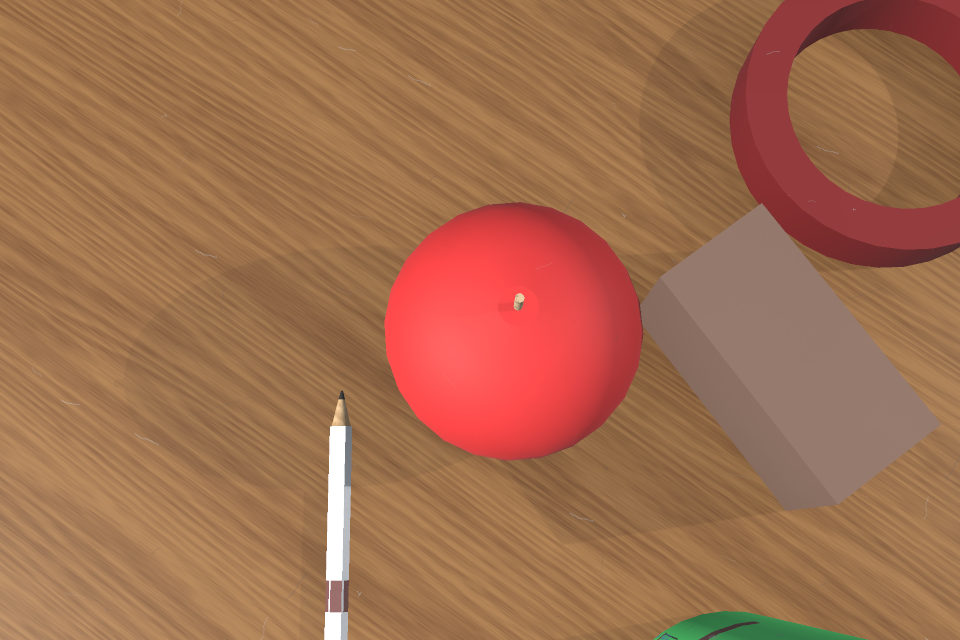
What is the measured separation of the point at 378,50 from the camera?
403mm

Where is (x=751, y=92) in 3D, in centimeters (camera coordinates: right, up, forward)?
(9.2, 7.7, 37.5)

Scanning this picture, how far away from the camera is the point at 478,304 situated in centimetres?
31.1

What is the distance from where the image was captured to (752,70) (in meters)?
0.377

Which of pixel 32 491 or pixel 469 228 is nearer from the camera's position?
pixel 469 228

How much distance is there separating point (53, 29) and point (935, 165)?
32.1 centimetres

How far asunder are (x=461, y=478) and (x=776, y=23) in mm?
188

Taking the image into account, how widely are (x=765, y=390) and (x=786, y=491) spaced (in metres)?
0.049

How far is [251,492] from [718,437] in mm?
158

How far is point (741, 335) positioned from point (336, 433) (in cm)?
13.5

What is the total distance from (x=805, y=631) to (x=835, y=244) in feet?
0.498

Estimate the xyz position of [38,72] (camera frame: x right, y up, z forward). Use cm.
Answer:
(-15.9, 8.9, 40.0)

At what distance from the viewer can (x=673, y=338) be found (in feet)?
1.181

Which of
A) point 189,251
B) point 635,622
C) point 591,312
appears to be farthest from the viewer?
point 189,251

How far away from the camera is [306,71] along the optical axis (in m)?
0.401

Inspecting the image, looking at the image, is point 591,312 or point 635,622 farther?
point 635,622

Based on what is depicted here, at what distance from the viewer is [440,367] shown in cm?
31.4

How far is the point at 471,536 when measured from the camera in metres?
0.369

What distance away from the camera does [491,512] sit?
37.0 cm

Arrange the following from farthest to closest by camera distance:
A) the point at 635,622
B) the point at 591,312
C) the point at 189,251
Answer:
1. the point at 189,251
2. the point at 635,622
3. the point at 591,312

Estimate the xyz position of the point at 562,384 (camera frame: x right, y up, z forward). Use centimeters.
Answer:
(2.3, -1.8, 31.2)

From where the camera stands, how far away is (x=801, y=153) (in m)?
0.371

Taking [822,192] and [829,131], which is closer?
[822,192]
